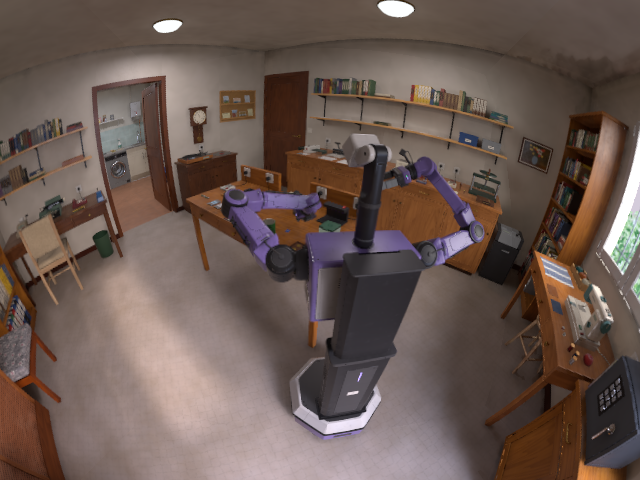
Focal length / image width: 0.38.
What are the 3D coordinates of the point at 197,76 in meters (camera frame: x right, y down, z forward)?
(-1.818, -2.427, 2.743)

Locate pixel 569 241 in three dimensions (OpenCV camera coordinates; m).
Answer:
(2.166, 0.013, 1.329)

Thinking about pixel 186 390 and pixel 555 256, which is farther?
pixel 555 256

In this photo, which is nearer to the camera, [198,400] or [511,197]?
[198,400]

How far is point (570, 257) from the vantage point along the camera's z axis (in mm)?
1354

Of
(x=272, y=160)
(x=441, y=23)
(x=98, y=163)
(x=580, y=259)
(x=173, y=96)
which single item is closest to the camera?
(x=580, y=259)

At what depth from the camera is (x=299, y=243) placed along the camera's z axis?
1381 millimetres

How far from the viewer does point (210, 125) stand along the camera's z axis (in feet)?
10.89

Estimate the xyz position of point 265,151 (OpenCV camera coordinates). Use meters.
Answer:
(-1.046, -1.699, 4.409)

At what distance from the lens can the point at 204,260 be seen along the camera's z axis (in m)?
2.22

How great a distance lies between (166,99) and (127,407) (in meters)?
3.54

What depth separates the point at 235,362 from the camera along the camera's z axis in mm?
1479

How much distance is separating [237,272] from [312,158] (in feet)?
5.58

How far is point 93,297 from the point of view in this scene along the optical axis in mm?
1707

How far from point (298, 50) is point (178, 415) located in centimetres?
464.6

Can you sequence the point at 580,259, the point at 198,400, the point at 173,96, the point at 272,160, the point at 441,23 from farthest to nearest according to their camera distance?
the point at 272,160 → the point at 173,96 → the point at 441,23 → the point at 580,259 → the point at 198,400

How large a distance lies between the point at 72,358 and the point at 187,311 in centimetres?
122.9

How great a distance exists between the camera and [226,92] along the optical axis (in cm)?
326.6

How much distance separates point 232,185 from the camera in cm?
211.4

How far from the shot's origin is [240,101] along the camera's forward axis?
3.54 m

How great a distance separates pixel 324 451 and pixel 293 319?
1052mm

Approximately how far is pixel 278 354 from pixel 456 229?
210.7cm

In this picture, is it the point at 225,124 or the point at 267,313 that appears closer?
the point at 267,313
